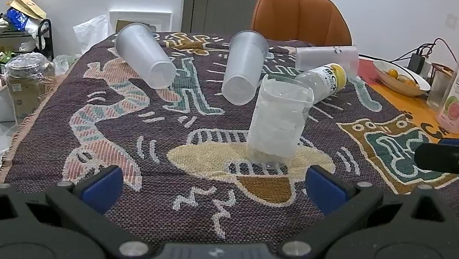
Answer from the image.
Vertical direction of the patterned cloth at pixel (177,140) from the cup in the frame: down
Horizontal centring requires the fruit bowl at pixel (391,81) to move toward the left.
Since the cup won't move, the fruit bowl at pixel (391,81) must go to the left in the image to meet it.
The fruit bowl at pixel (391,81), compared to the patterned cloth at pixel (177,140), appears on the right side in the image.
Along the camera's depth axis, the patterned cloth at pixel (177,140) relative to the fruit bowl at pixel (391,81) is closer.
